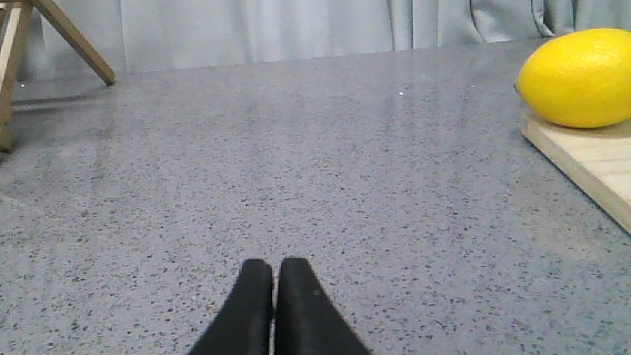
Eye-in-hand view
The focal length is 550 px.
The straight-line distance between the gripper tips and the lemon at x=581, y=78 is 31.3 cm.
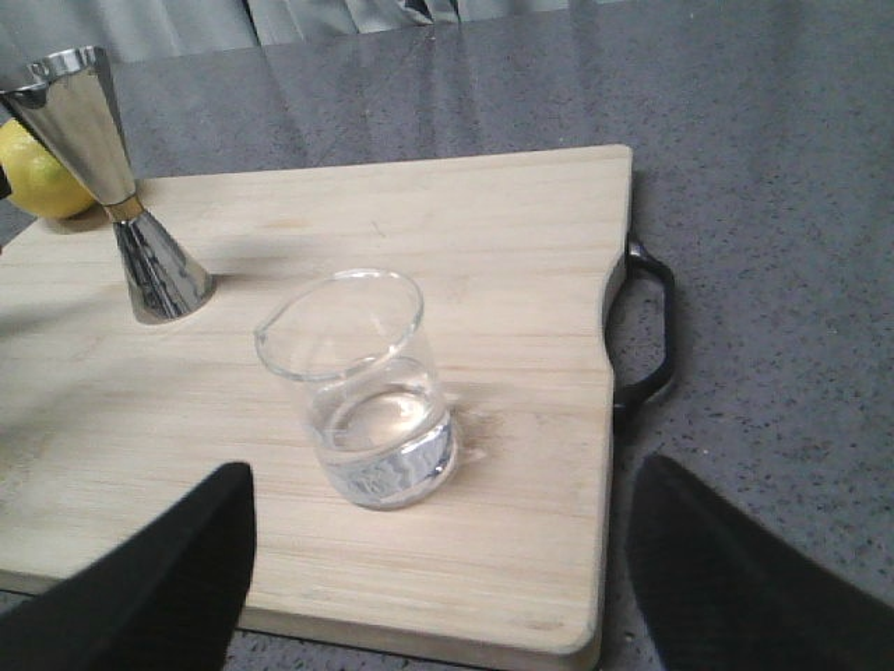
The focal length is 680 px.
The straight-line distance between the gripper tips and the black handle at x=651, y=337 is 17.9 cm.
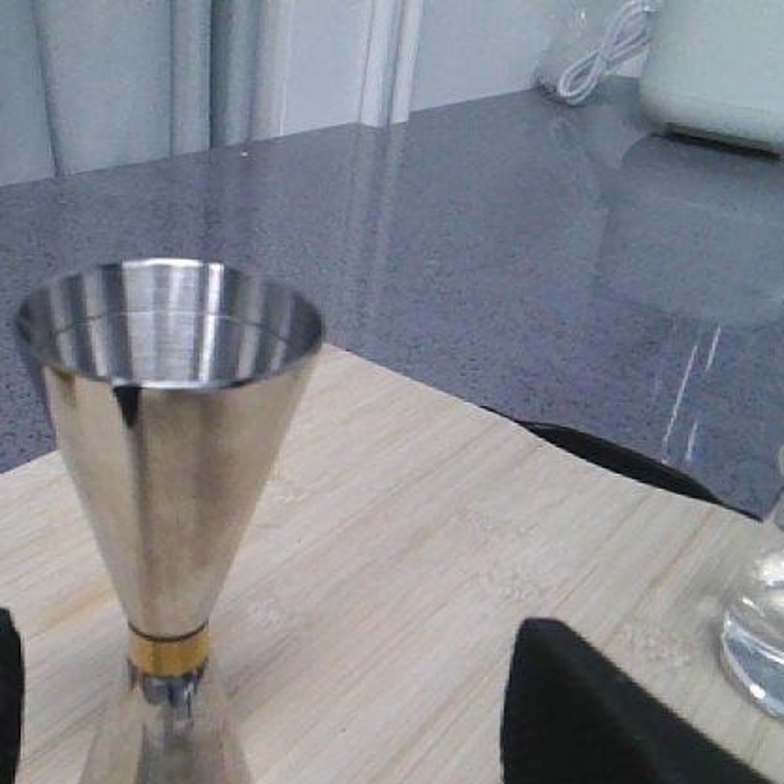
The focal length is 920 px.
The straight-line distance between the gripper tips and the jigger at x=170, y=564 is 3.4 cm.
